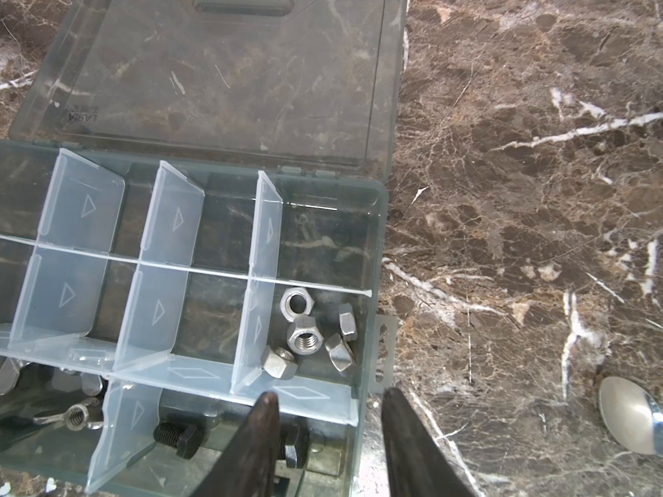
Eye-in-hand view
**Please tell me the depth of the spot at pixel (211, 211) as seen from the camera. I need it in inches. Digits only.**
9

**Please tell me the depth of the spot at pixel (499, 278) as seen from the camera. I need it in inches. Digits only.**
8

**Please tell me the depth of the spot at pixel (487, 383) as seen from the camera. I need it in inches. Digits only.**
8

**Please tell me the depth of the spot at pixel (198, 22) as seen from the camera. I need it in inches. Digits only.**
10

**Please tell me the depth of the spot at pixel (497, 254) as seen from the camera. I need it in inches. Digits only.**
8

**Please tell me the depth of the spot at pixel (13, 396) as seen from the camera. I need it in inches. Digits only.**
9

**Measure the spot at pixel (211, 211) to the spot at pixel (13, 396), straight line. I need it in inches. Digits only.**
8

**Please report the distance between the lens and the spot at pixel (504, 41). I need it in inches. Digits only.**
9

